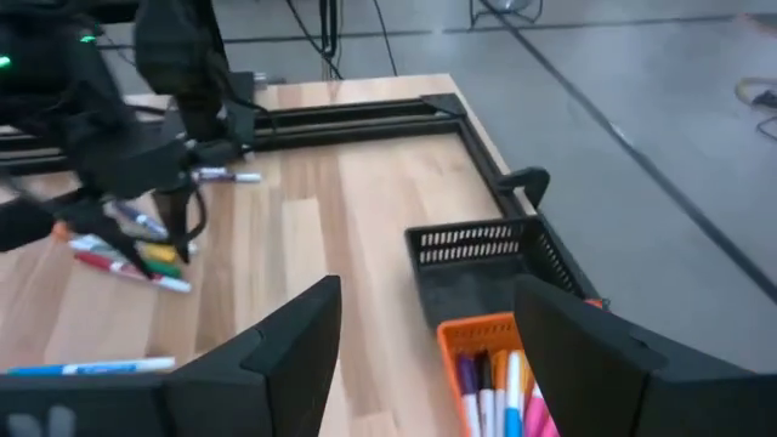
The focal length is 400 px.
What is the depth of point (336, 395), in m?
0.345
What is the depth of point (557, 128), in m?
2.064
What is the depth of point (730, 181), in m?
1.846
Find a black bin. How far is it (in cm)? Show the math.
Pixel: (470, 255)
Endpoints: (417, 279), (558, 251)
Size in pixels = √((558 - 417)² + (279 - 251)²) = 144 px
Actual size ≈ 15.0 cm
Depth = focal length × actual size / size in pixels = 400 × 15.0 / 144 = 41.7 cm
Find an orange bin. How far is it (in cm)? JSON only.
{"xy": [470, 335], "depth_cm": 34.9}
